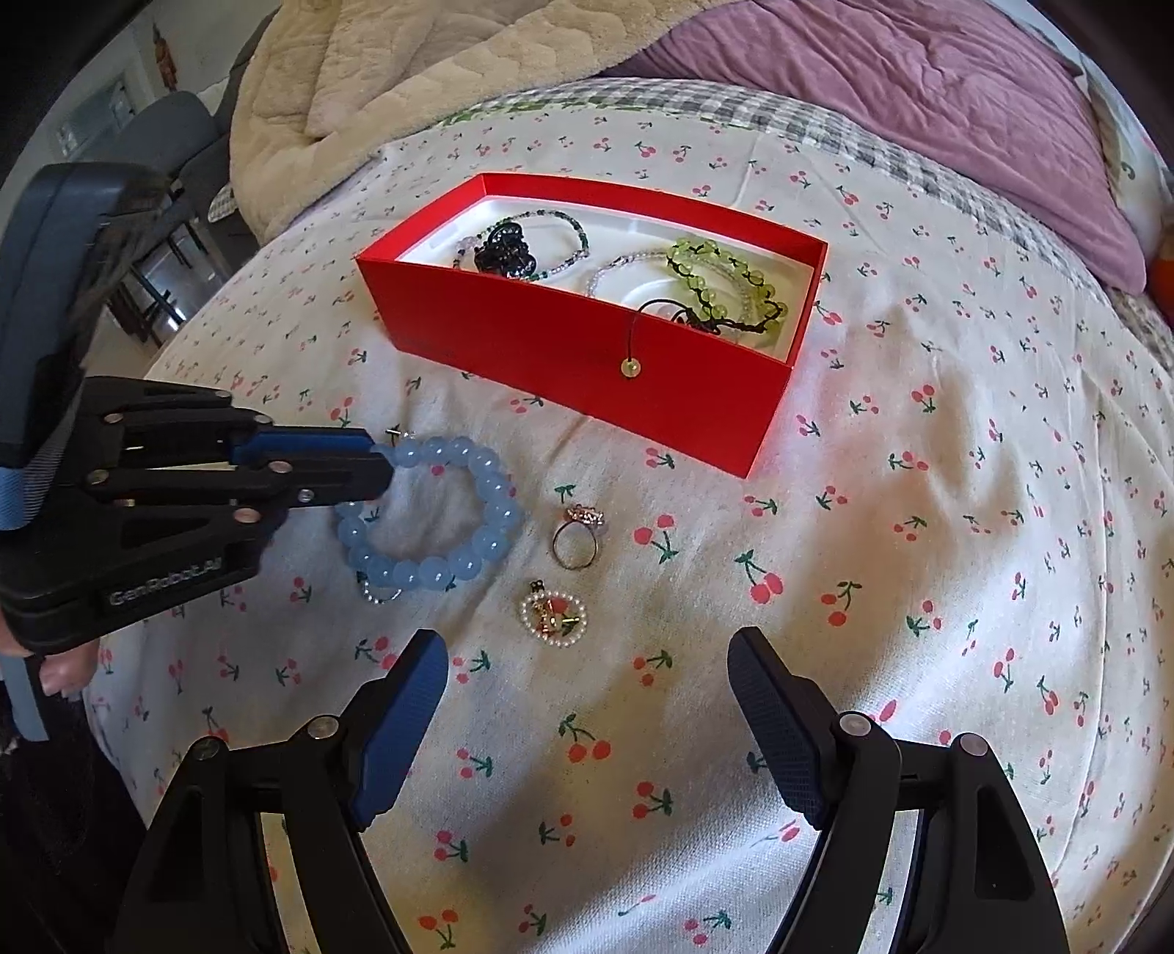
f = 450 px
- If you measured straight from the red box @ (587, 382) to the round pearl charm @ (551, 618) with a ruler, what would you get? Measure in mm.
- 81 mm.
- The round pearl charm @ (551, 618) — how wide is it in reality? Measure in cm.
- 1.6 cm.
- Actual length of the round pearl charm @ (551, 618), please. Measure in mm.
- 22 mm.
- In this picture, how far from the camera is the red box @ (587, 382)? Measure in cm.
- 15.4 cm.
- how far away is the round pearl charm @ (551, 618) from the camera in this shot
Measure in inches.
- 5.5 in.
